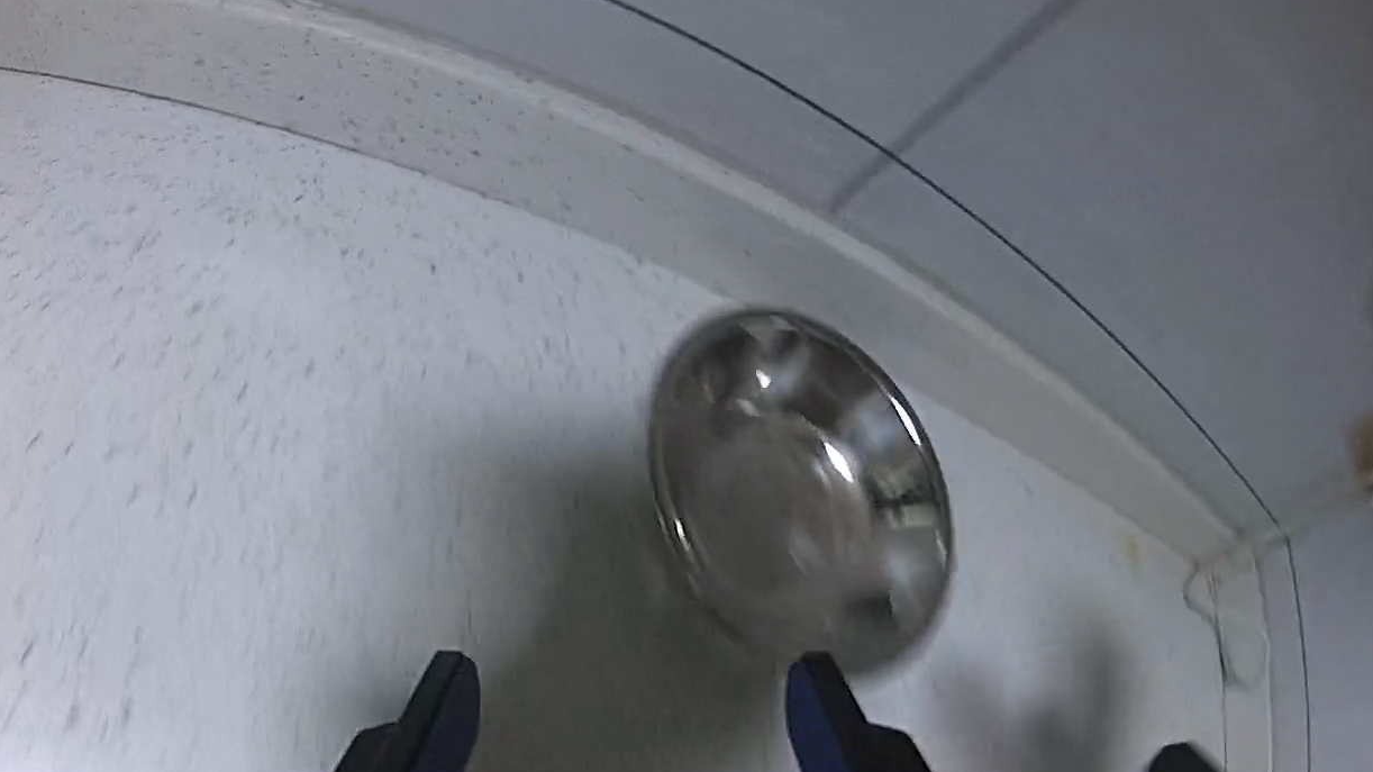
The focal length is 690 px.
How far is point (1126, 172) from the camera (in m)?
0.18
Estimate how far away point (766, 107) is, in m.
0.20
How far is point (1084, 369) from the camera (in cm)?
28.9
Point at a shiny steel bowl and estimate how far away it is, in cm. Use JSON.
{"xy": [802, 505], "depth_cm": 23.5}
